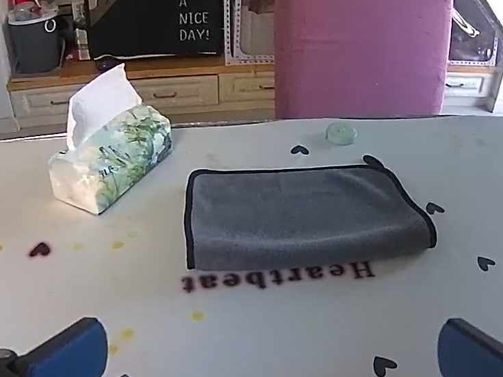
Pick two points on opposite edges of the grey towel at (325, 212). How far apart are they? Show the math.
Real span ~ 29.8 cm
Edges: (184, 223), (416, 205)
Span in the image = sqrt((416 - 184)**2 + (223 - 205)**2) = 233 px
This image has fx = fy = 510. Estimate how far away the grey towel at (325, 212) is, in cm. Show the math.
Distance = focal length * real span / span in the image = 510 * 29.8 / 233 = 65.2 cm
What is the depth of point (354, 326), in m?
0.52
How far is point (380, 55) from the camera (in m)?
2.02
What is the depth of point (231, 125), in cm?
83.6
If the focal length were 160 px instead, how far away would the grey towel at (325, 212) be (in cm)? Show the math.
Distance = focal length * real span / span in the image = 160 * 29.8 / 233 = 20.5 cm
